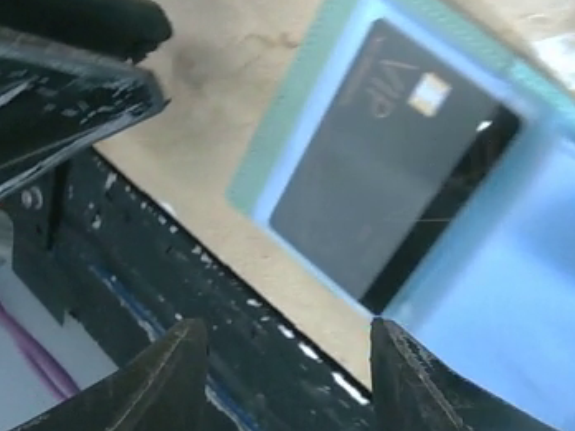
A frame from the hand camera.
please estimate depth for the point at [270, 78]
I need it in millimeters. 251
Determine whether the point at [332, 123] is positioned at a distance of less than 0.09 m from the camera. No.
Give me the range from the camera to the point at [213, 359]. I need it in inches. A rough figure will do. 12
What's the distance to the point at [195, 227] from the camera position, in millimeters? 303
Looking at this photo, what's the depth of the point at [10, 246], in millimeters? 443
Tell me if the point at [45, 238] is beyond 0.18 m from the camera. Yes.
